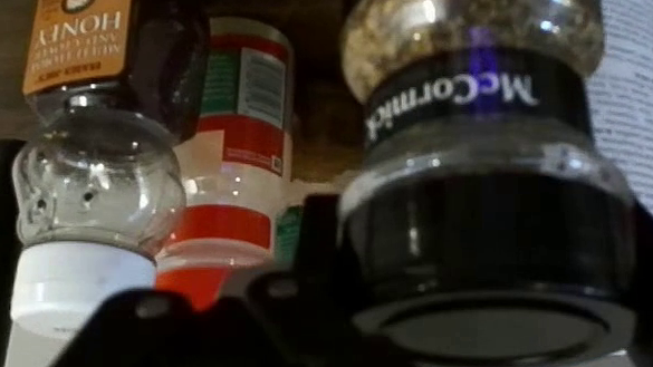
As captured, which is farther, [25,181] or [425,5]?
[25,181]

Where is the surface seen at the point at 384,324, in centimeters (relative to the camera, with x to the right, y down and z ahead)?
(1.0, 2.4, 13.9)

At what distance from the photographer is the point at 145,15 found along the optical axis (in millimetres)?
267

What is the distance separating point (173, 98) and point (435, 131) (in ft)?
0.49

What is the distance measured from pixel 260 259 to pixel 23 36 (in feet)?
0.50

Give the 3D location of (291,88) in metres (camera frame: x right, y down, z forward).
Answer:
(-0.015, -0.041, 0.348)

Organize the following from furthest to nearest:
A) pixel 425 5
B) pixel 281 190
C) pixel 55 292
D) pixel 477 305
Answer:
pixel 281 190, pixel 55 292, pixel 425 5, pixel 477 305

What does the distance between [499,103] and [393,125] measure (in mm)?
20

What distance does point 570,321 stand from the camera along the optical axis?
0.14 meters

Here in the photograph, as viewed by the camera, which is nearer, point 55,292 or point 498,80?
point 498,80

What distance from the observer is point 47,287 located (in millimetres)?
232

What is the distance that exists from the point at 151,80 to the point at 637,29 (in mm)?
155

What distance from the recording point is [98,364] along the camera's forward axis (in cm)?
10.5

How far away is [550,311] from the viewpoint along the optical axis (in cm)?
13.3

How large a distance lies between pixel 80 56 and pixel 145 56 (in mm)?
20

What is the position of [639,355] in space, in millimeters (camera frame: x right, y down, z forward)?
(57, 31, 151)

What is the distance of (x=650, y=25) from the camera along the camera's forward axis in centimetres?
25.9

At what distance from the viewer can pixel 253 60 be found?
1.103 feet

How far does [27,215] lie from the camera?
252 millimetres

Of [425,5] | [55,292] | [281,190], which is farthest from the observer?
[281,190]

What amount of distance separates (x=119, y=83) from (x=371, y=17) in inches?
4.81

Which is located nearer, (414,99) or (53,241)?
(414,99)

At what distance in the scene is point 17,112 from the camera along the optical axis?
421 mm
